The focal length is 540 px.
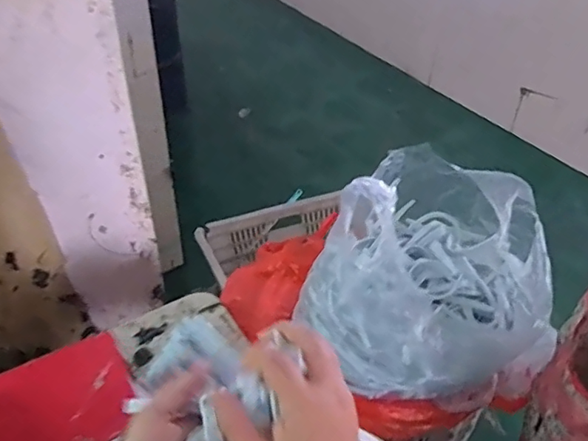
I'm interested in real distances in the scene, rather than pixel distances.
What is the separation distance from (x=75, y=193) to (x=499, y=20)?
2.351m

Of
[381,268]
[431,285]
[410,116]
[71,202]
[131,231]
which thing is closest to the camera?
[381,268]

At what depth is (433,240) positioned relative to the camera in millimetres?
851

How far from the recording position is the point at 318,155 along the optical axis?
7.854 feet

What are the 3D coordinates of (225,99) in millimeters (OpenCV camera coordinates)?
(-312, -555, 2467)

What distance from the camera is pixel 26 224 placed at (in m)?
0.836

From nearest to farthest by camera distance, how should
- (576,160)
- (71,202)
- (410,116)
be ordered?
1. (71,202)
2. (576,160)
3. (410,116)

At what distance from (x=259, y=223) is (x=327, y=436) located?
37.52 inches

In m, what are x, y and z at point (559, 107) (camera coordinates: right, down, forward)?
(1.200, -0.510, 2.396)

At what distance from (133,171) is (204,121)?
1563 mm

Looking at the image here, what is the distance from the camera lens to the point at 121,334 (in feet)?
2.766

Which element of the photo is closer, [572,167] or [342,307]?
[342,307]

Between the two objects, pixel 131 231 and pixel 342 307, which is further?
pixel 131 231

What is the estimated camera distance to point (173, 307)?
89.2cm

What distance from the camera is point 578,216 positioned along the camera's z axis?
2111 mm

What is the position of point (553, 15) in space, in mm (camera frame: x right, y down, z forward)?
(1155, -910, 2360)

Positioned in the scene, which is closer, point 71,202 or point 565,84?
point 71,202

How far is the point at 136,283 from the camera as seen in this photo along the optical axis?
3.485 feet

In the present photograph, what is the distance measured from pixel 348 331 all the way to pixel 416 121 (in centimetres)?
227.7

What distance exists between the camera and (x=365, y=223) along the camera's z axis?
34.04 inches

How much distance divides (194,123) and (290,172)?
492mm

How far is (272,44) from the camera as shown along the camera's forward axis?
8.508 ft

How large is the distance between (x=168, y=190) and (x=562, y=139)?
1752mm
